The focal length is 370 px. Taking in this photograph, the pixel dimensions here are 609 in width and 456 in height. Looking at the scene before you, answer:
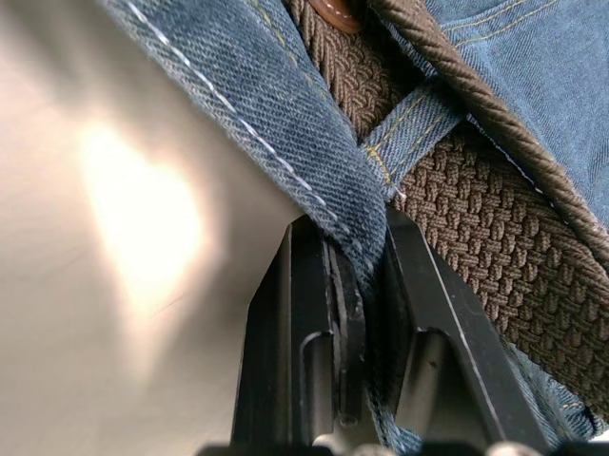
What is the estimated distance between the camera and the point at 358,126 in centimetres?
8.4

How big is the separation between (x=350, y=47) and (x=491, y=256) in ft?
0.186

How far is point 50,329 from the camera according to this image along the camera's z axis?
0.081m

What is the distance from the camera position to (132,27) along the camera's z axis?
6.1 cm

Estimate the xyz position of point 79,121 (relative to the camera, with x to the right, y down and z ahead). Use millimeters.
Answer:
(-50, -23, 83)

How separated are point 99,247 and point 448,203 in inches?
3.15

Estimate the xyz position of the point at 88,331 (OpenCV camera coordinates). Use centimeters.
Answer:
(-4.9, 2.4, 8.4)

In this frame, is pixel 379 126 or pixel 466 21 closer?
pixel 379 126

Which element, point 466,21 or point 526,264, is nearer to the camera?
point 526,264

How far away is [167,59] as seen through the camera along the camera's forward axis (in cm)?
6.3

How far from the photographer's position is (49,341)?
0.266 ft

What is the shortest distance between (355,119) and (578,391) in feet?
0.265

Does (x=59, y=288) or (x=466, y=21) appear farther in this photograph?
(x=466, y=21)

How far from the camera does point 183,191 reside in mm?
91

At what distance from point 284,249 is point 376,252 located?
0.017m

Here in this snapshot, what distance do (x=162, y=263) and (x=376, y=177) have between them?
0.054 metres

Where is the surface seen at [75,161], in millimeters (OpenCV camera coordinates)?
(-51, -14, 83)

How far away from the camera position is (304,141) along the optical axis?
69 mm

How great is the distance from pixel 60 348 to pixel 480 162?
0.103m

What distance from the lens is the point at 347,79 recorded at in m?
0.084

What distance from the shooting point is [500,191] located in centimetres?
8.5
